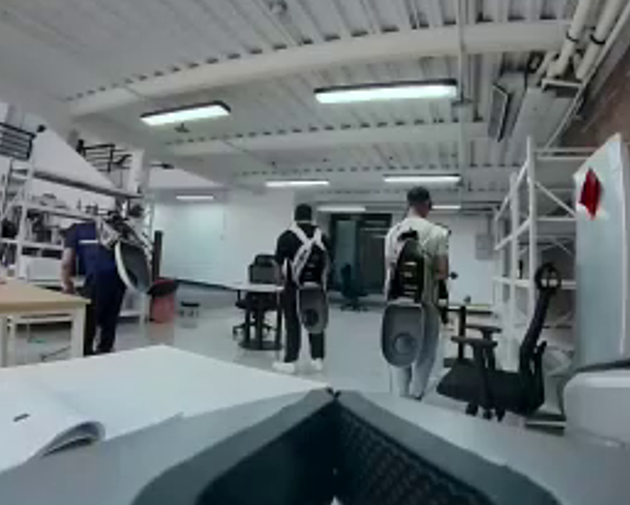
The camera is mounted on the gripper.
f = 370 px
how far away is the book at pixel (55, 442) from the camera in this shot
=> Somewhere near 476 millimetres.
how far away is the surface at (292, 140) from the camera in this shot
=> Somewhere near 4894 millimetres.
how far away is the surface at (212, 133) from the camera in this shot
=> Somewhere near 5099 millimetres.
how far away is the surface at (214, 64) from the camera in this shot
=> Somewhere near 3127 millimetres.
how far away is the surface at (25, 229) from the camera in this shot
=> Somewhere near 3555 millimetres.
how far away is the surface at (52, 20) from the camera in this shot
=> Somewhere near 2397 millimetres.
